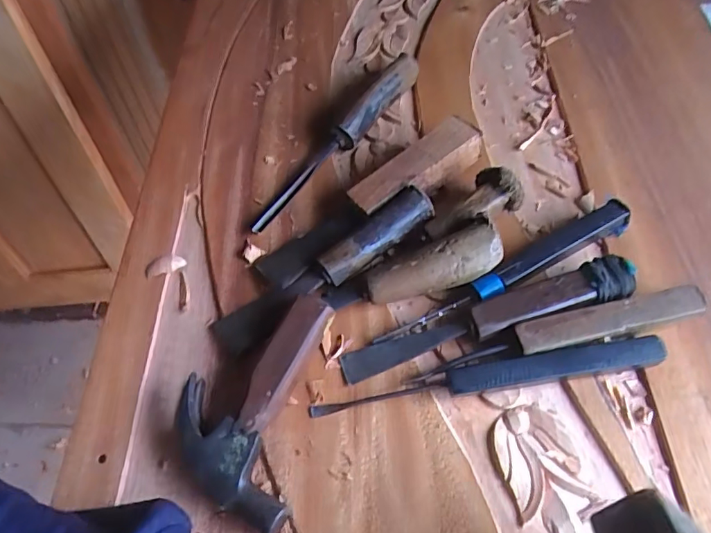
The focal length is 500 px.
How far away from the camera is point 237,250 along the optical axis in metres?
0.431

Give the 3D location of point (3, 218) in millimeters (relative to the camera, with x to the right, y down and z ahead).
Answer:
(-818, -112, 1164)

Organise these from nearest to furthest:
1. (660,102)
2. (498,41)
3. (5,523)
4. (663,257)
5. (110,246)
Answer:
(5,523)
(663,257)
(660,102)
(498,41)
(110,246)

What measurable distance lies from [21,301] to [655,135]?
1.497 metres

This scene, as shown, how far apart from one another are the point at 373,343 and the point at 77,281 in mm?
1210

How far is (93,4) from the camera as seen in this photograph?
957mm

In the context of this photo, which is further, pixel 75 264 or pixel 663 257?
pixel 75 264

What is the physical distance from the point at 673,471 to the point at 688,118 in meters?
0.322

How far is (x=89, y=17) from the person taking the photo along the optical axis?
0.980m

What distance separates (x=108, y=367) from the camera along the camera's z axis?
1.263ft

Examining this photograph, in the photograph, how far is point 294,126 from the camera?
1.677 ft

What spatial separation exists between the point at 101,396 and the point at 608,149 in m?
0.472

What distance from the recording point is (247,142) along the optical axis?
49.8cm

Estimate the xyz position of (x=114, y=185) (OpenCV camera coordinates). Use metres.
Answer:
(-0.546, -0.185, 1.138)

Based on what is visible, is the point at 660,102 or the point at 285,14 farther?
the point at 285,14

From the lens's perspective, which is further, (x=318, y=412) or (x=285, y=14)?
(x=285, y=14)

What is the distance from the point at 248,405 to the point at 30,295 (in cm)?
129.0

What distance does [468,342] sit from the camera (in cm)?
37.2

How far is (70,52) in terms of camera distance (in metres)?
0.964

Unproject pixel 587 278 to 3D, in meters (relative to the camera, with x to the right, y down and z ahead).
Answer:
(0.170, 0.009, 0.367)

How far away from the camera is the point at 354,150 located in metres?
0.479

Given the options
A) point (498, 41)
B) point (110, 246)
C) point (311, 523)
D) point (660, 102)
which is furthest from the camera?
point (110, 246)

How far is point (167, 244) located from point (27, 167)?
859 mm
